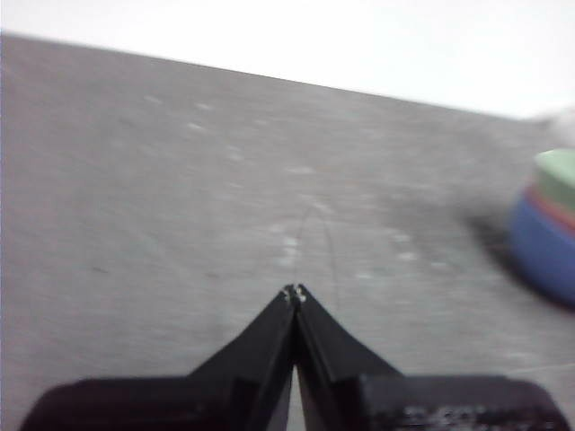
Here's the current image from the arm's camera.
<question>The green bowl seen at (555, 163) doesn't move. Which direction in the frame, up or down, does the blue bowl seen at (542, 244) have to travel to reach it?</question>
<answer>up</answer>
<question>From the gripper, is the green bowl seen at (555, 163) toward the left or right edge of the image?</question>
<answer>right</answer>
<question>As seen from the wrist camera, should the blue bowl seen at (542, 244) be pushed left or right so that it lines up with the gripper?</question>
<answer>left</answer>
